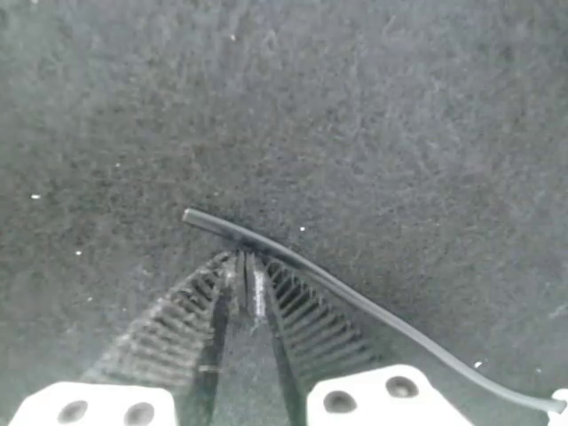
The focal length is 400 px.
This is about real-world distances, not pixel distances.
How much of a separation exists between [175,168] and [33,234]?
0.044m

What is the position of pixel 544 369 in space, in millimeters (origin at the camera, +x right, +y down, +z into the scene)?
(90, 55, 136)

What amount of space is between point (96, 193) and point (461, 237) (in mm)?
104

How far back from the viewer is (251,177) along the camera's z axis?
0.360ft

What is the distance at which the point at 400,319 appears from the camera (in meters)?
0.126

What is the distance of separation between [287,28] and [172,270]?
2.85 inches

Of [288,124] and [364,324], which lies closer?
[288,124]

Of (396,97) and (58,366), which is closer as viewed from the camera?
(396,97)

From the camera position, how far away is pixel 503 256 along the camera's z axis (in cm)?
12.2

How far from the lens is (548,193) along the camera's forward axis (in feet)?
0.381

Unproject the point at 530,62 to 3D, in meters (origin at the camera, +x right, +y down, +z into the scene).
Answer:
(0.065, -0.037, 0.104)

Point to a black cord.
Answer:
(192,216)

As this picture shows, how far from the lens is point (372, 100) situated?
105 millimetres

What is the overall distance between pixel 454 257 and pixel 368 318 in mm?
32

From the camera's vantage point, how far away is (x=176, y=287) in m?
0.117

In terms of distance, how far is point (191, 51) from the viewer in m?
0.099

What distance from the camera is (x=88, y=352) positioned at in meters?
0.125
